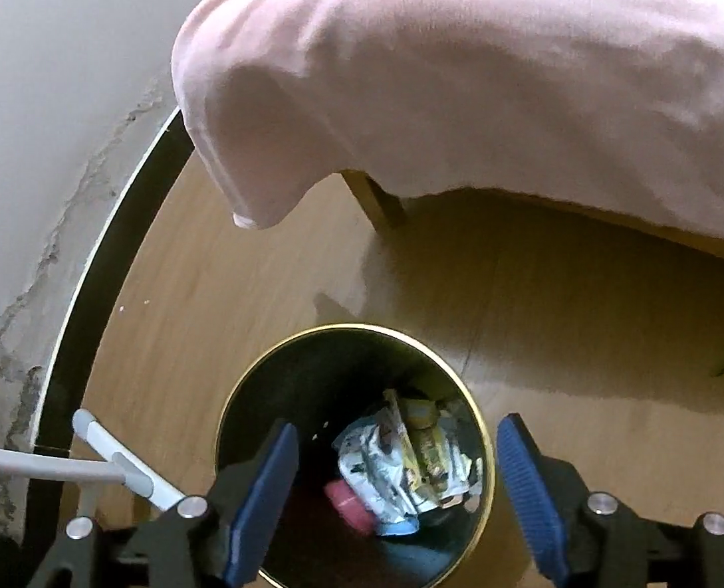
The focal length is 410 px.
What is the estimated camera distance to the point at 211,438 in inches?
23.76

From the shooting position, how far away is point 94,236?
2.413 feet

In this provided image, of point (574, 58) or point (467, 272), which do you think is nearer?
point (574, 58)

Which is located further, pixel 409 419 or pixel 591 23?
pixel 409 419

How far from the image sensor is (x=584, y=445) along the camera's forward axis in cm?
43.2

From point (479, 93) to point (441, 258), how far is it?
0.38 metres

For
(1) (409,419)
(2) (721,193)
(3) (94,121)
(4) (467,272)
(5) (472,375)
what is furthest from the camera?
(3) (94,121)

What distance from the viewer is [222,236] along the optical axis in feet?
2.47

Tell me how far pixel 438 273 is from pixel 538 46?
0.42m

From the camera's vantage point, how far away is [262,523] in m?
0.08

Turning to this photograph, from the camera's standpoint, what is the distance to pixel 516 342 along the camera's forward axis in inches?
20.09

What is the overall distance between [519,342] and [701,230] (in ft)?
1.00

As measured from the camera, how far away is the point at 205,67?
256 millimetres

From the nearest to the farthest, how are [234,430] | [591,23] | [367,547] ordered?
[591,23]
[234,430]
[367,547]

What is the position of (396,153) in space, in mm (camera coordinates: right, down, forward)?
(25, -107, 298)

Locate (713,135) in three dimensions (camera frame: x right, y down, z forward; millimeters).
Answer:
(205, -103, 163)

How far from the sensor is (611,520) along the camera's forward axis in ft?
0.20

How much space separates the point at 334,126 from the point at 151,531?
0.914ft

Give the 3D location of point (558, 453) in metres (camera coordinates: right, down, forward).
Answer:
(0.244, 0.198, 0.440)

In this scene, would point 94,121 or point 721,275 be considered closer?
point 721,275

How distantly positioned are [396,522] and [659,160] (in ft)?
1.44

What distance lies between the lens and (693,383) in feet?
1.32

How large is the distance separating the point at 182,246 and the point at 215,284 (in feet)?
0.49
